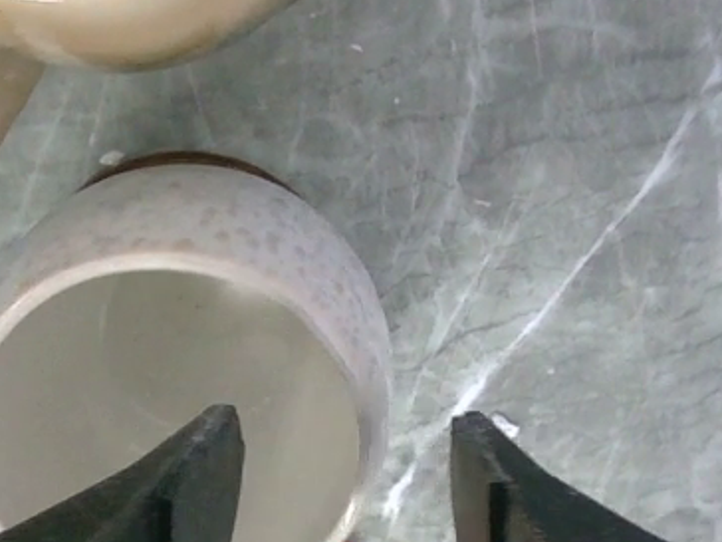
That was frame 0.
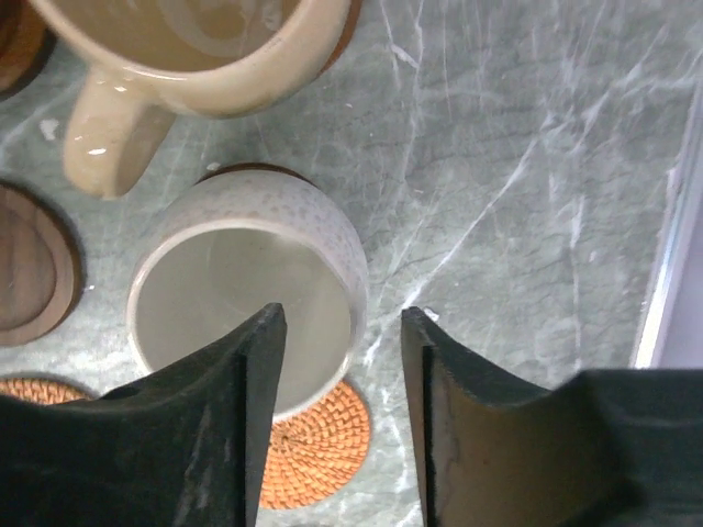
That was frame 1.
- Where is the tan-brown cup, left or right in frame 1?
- Left.
